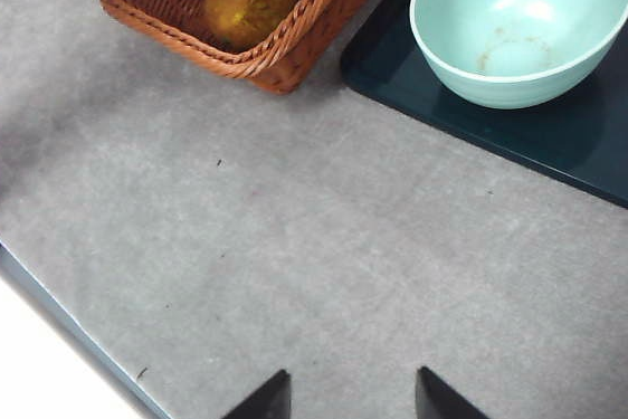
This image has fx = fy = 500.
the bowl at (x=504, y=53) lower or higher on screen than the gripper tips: higher
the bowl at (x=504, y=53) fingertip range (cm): 28.8
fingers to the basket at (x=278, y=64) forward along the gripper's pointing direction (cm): 26.1
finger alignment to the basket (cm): left by 4.9, up by 7.5
